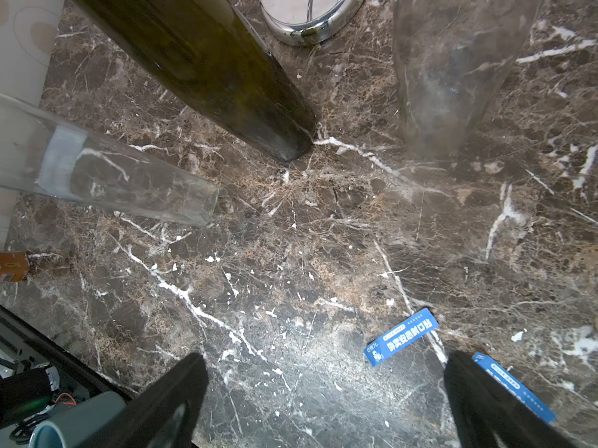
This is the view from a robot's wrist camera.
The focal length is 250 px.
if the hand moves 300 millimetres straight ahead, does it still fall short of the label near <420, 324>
no
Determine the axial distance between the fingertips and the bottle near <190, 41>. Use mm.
112 millimetres
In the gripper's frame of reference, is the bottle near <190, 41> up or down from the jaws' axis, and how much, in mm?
up 111 millimetres
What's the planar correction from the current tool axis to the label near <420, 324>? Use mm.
right 93 millimetres, down 109 millimetres
